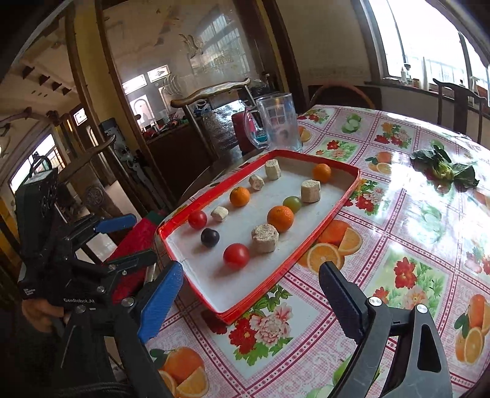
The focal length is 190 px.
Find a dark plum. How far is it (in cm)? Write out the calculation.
Position in the image: (210, 237)
Endpoints: (201, 233), (218, 242)
Size in the image = √((218 - 201)² + (242 - 233)²) = 19 px
Real size ≈ 2.7 cm
Depth = focal length · real size / size in the image = 190 · 2.7 / 19 = 27.0 cm
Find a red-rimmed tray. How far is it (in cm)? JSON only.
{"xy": [325, 226], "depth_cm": 22.2}
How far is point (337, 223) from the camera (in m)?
0.239
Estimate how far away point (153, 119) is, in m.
1.150
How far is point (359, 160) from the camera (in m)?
0.340
